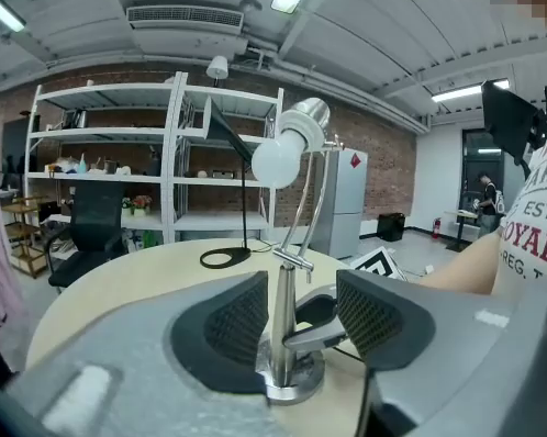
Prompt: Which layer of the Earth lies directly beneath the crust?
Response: The mantle lies directly beneath the Earth's crust.

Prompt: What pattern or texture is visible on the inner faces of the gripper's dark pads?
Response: The inner faces of the pads have a fine, raised, grid-like texture.

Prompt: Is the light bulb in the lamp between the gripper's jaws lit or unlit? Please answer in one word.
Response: Unlit

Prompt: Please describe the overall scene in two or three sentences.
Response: A gripper is positioned around a metallic desk lamp on a pale, rounded table in an industrial-looking room. White shelving units and a black office chair stand in the background, near a brick wall. A person in a printed white shirt is partly visible at the right, and another person stands farther away.

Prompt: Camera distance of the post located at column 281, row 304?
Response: 0.21 meters

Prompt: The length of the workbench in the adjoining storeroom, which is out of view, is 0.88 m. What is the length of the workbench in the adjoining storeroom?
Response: The workbench in the adjoining storeroom is 0.88 m long.

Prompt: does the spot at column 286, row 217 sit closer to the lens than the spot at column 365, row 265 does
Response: no

